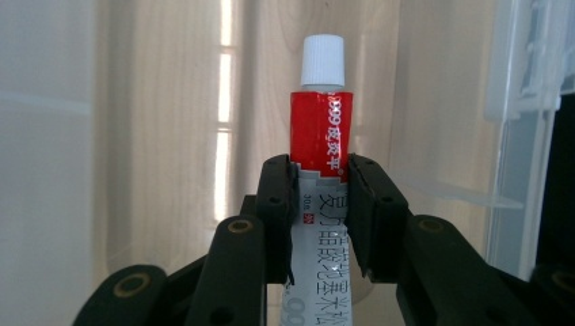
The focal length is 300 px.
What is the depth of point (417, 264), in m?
0.066
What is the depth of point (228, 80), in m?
0.179
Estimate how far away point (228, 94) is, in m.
0.180
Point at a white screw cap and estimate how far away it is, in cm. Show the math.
Position in the image: (323, 60)
Edge pixels: (322, 34), (322, 90)
Size in the image = 90 - 34 = 56 px
Physical size: about 1.7 cm
Distance = focal length * physical size / size in the image = 300 * 1.7 / 56 = 9.1 cm
